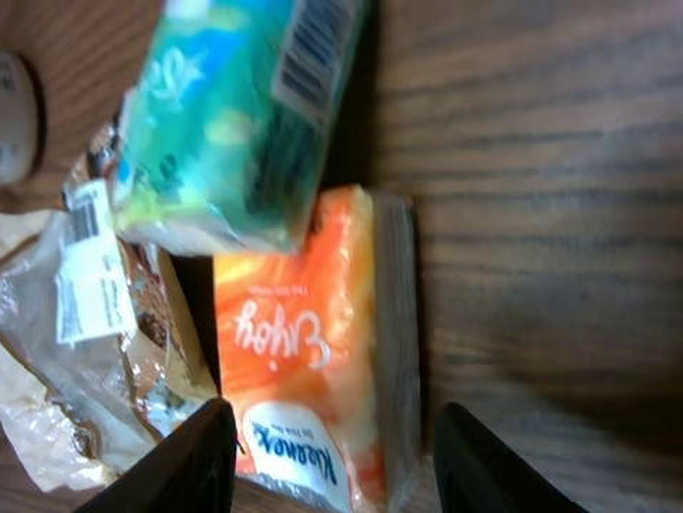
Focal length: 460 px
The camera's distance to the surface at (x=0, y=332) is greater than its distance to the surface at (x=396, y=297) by 10.8cm.
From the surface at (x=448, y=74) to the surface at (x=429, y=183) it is 2.5cm.
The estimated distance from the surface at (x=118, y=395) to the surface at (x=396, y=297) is 10.5cm.
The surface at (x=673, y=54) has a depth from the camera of 8.4cm.
